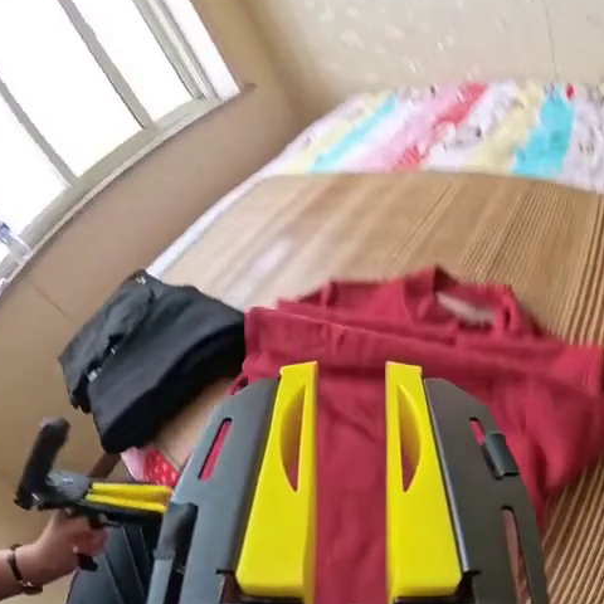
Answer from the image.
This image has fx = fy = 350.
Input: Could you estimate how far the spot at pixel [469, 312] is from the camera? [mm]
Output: 471 millimeters
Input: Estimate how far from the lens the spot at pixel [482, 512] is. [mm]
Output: 59 millimeters
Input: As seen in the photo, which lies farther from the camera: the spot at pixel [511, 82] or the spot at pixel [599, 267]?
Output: the spot at pixel [511, 82]
